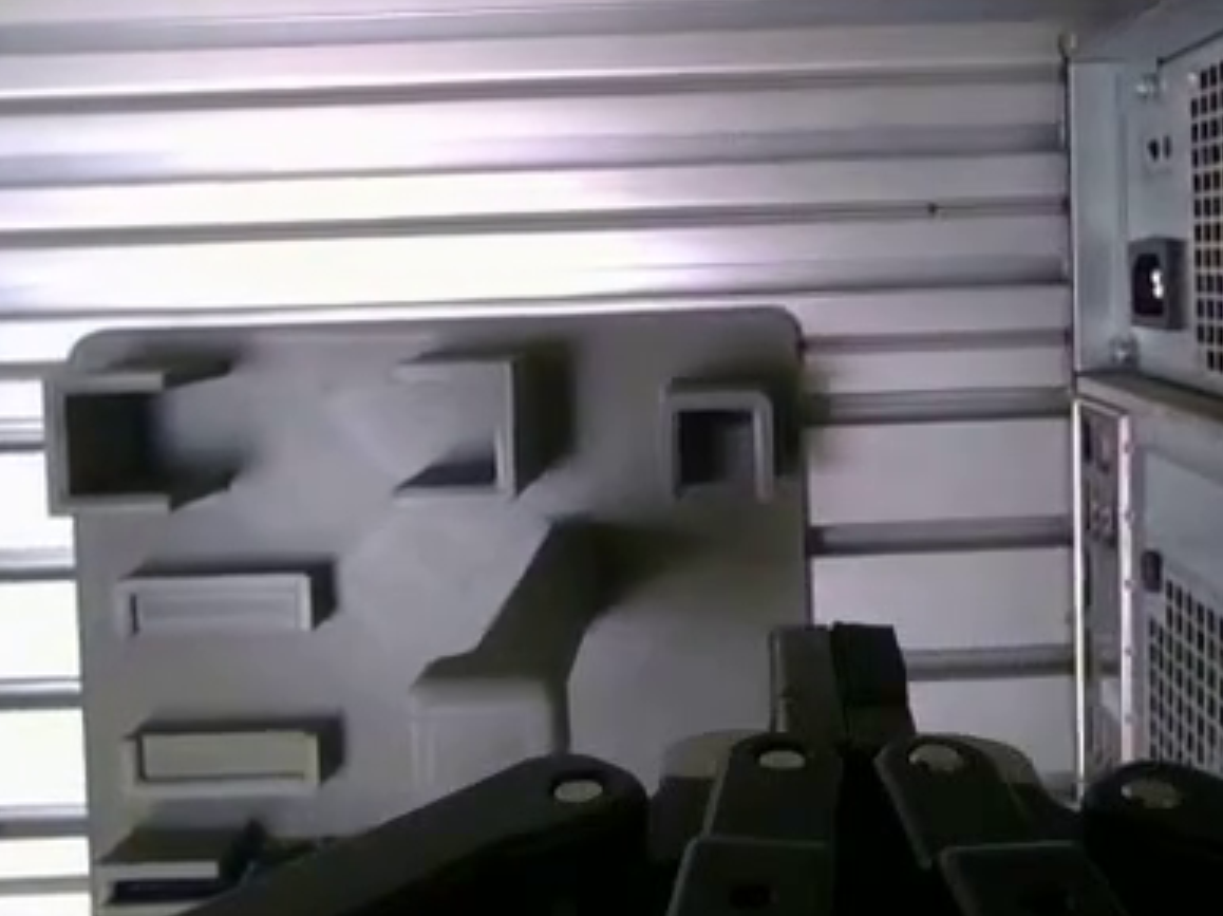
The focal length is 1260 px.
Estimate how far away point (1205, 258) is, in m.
0.301
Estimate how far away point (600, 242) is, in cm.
37.4
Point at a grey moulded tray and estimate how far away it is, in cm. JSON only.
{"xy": [394, 562], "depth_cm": 36.8}
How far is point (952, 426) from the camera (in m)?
0.375
